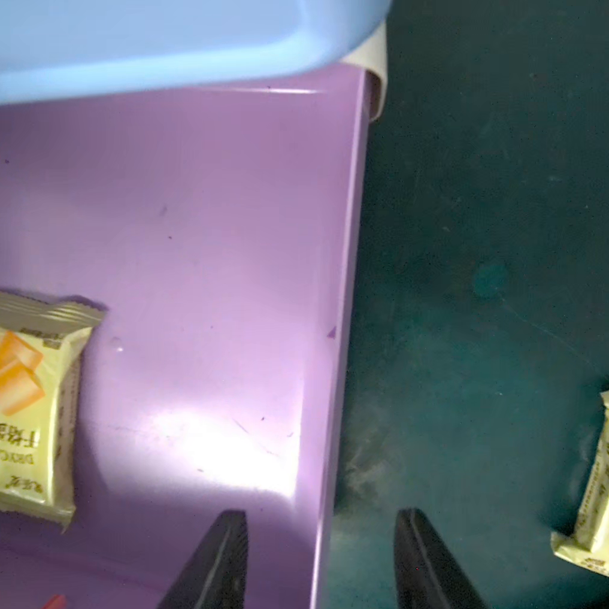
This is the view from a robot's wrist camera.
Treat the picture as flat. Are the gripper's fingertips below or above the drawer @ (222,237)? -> Below
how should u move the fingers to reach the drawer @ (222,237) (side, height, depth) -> Left by 3.7 centimetres, up by 4.0 centimetres, forward by 10.0 centimetres
